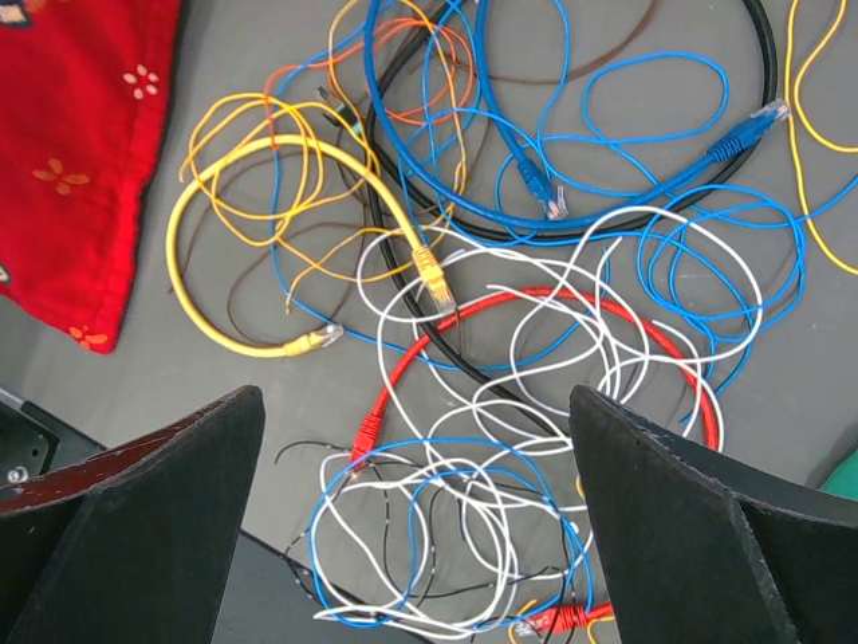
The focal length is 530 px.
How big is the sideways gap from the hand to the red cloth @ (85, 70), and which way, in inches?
9.2 in to the left
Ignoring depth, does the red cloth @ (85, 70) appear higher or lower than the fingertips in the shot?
higher
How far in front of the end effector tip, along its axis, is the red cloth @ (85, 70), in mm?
around 286 mm
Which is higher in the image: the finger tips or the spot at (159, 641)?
the finger tips
